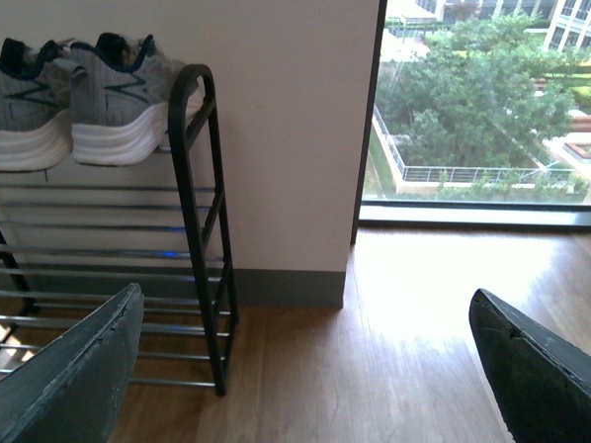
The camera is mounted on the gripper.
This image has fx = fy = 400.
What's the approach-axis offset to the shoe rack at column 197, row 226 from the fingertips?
around 12.2 in

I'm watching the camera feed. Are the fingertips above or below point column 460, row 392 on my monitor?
above

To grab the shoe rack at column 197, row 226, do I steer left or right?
left

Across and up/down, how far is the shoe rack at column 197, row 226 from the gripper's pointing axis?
left 3.9 in, then down 6.9 in

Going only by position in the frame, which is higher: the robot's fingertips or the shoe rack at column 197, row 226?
the shoe rack at column 197, row 226

